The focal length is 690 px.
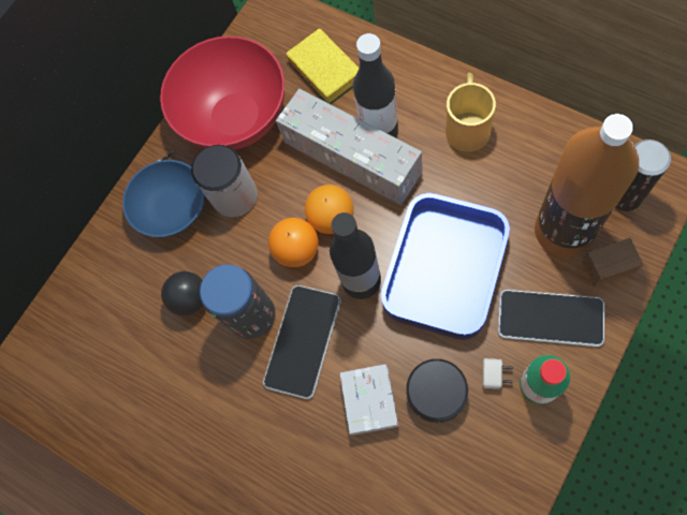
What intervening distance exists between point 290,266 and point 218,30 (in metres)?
0.634

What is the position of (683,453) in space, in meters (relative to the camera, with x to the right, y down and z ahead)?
(0.882, 0.509, 1.773)

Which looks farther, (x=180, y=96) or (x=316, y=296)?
(x=180, y=96)

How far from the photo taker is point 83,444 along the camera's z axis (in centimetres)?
101.0

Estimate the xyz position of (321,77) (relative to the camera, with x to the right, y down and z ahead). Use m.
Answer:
(-0.036, -0.292, 1.127)

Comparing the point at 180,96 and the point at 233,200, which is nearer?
the point at 233,200

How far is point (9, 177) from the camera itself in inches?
43.22

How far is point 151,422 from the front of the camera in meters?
1.009

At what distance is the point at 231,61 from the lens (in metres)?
1.150

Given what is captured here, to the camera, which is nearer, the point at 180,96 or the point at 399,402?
the point at 399,402

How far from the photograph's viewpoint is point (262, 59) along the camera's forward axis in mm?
1125

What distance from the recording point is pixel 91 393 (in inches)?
40.69

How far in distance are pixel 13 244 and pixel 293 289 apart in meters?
0.501

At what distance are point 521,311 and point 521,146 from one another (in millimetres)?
269

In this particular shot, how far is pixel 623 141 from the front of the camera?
73.8 centimetres

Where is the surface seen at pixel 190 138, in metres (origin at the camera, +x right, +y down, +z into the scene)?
(-0.241, -0.187, 1.101)

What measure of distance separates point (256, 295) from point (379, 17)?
1.128 meters

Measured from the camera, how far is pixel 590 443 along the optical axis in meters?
1.807

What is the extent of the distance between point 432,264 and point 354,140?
21.9cm

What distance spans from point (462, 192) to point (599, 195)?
0.952 feet

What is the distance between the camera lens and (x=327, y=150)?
3.429ft
